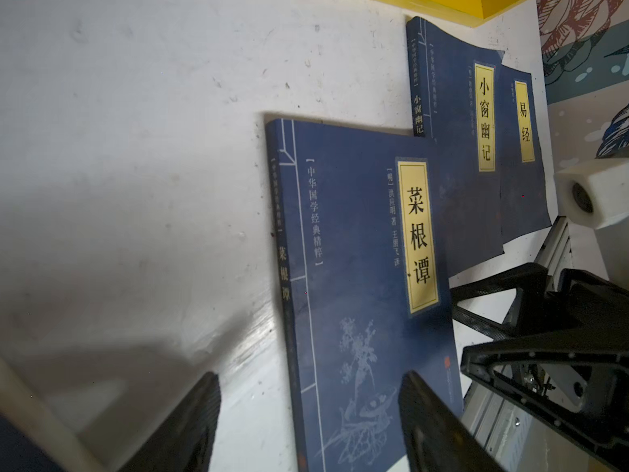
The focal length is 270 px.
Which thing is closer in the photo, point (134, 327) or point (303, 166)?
point (134, 327)

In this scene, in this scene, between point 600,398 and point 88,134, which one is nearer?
point 88,134

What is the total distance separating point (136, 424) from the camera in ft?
0.308

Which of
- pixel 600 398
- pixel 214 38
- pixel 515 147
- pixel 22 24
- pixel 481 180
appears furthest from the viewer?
pixel 515 147

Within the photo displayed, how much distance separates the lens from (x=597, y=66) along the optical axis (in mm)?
469

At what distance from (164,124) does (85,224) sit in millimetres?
41

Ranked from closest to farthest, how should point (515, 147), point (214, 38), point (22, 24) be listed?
point (22, 24), point (214, 38), point (515, 147)

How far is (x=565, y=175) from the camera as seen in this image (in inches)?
6.48

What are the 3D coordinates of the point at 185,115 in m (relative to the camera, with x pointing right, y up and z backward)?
(-0.050, 0.043, -0.102)

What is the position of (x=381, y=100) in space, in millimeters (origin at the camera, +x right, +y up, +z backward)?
(45, 85, -182)

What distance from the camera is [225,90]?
0.113 meters

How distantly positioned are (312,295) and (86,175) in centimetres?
9.7

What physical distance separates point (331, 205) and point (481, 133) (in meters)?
0.201

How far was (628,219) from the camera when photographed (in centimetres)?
14.6

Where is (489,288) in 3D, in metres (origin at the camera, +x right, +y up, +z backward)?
(0.134, -0.037, -0.214)

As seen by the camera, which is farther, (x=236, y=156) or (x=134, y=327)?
(x=236, y=156)

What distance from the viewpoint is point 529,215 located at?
33.4cm

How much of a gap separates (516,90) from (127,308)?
42.3 cm

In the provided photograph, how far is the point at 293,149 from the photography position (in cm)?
12.6

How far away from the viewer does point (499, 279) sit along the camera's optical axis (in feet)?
0.696

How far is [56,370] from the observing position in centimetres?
8.0

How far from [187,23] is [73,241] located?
85 mm

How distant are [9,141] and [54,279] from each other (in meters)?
0.038
